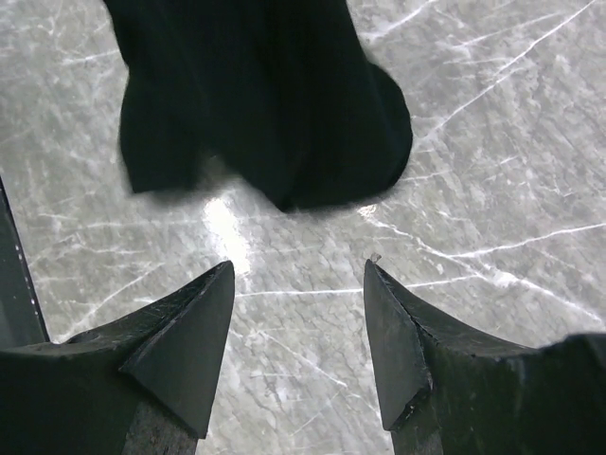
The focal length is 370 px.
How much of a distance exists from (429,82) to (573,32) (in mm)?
137

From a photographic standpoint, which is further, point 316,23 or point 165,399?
point 316,23

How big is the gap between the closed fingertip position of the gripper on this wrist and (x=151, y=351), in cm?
8.0

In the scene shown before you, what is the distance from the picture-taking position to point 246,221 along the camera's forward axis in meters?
0.369

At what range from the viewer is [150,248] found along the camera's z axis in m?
0.382

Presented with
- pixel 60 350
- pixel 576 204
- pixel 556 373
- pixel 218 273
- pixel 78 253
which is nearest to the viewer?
pixel 556 373

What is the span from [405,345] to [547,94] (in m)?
0.355

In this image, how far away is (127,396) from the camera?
6.6cm

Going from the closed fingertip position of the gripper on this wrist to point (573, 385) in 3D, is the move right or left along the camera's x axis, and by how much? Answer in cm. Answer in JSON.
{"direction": "right", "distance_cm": 3.0}

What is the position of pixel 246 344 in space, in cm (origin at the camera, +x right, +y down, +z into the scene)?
(-6.0, 11.2, 35.2)

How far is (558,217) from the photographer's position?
1.060 feet

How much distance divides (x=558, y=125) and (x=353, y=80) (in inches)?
7.47

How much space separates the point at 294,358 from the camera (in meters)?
0.343

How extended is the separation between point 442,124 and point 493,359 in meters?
0.343

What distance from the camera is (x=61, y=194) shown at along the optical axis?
40.9 centimetres

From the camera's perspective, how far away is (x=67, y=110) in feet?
1.388

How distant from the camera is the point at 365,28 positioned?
37.7 centimetres

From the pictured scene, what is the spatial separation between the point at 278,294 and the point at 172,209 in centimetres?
14.2

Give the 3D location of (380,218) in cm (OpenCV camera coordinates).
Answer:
(6.5, -0.7, 34.8)

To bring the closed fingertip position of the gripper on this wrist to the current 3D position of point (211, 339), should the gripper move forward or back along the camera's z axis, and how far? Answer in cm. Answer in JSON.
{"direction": "back", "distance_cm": 3.2}

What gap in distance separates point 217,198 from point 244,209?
0.105 ft

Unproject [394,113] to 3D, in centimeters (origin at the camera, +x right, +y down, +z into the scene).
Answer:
(8.0, -10.6, 35.3)

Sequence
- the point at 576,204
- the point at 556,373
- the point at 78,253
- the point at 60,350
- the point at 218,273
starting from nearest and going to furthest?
1. the point at 556,373
2. the point at 60,350
3. the point at 218,273
4. the point at 576,204
5. the point at 78,253

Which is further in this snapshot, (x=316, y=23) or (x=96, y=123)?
(x=96, y=123)

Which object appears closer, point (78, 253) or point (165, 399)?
point (165, 399)

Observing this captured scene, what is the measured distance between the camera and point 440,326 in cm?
8.4

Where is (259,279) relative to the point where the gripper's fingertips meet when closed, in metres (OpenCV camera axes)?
(-0.043, 0.033, 0.209)
